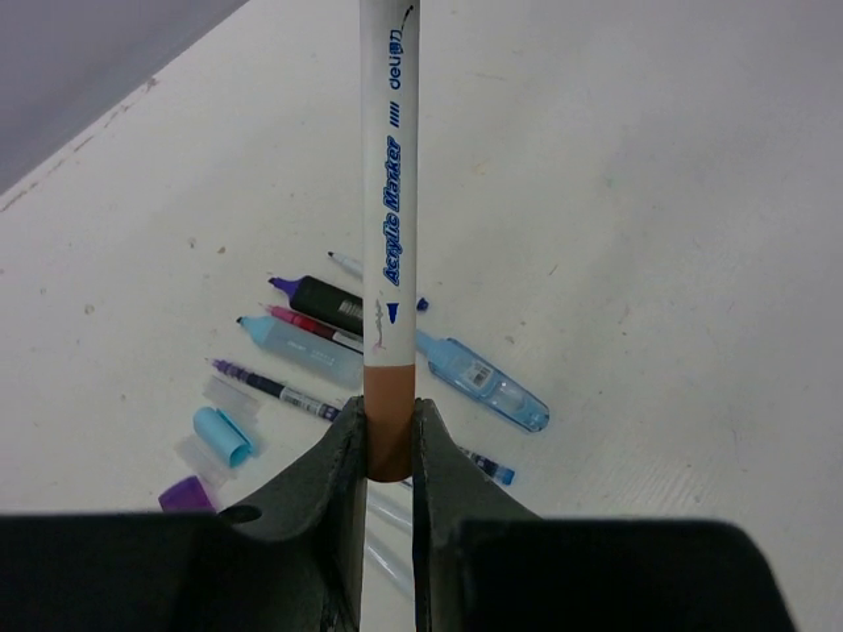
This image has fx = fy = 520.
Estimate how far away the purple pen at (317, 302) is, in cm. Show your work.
Actual size ≈ 2.5 cm
Edge pixels: (312, 316), (325, 283)
Size in the image = √((325 - 312)² + (316 - 283)²) = 35 px
Distance = focal length · actual size / size in the image = 520 · 2.5 / 35 = 37.1 cm
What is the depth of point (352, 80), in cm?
46.6
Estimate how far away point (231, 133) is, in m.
0.45
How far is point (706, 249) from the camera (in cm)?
36.8
